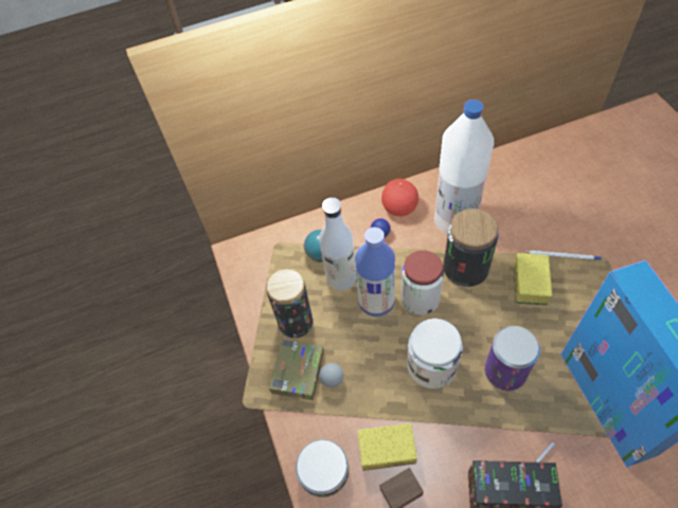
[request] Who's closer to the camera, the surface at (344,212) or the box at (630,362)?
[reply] The box at (630,362).
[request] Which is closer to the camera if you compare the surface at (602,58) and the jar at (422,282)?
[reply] The jar at (422,282).
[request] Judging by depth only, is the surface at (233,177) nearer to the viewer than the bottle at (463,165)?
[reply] No.
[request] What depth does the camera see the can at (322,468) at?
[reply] 93.1 cm.
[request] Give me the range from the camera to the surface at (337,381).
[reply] 101.1 cm.
